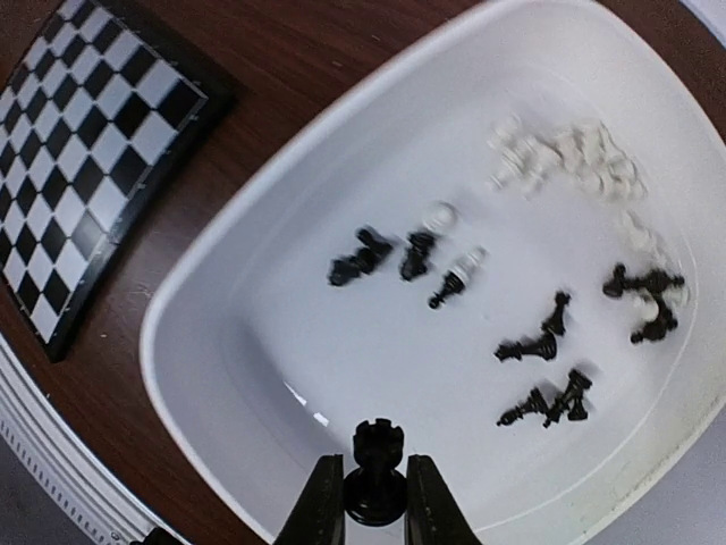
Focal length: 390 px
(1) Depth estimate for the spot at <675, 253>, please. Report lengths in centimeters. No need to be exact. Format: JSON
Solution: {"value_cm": 23}
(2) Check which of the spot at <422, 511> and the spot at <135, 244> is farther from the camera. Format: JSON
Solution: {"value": "spot at <135, 244>"}
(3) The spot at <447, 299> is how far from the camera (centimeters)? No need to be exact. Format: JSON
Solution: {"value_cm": 25}
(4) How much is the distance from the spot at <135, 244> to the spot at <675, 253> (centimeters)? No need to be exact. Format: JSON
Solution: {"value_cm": 41}
